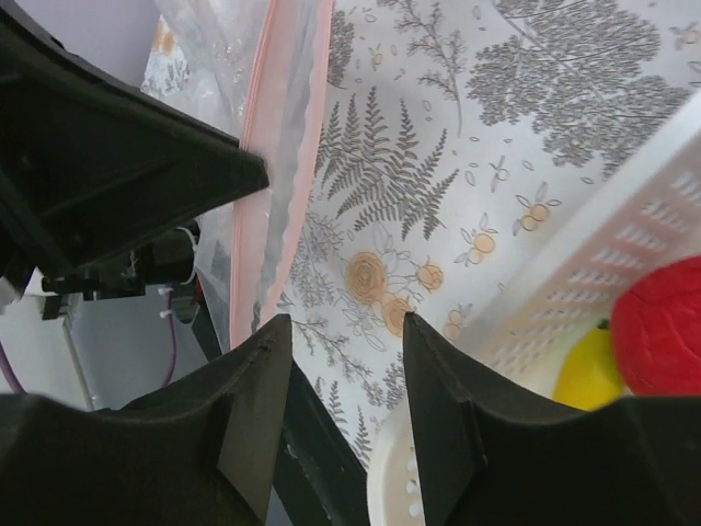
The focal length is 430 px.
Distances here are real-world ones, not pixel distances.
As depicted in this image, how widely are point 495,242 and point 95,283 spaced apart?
343 millimetres

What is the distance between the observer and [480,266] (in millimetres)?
263

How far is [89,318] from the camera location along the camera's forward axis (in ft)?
2.614

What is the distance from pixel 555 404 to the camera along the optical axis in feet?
0.237

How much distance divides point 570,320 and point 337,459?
23.3cm

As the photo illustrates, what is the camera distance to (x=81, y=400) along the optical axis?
2.851 ft

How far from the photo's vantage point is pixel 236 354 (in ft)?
0.340

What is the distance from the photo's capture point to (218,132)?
0.552 feet

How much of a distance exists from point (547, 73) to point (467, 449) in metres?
0.229

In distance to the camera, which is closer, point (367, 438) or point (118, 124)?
point (118, 124)

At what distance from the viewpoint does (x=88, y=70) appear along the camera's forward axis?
14.4 centimetres

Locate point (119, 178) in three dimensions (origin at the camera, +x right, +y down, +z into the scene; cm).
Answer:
(-8.1, -3.1, 14.9)

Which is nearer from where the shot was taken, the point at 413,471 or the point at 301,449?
the point at 413,471

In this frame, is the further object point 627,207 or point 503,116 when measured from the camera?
point 503,116

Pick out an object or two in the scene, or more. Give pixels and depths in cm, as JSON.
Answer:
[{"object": "zipper", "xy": [253, 110], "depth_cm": 16.4}]

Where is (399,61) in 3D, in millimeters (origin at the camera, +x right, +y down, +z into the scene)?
(33, -142, 296)

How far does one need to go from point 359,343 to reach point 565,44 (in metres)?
0.233

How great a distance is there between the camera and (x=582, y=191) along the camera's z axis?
0.222 meters
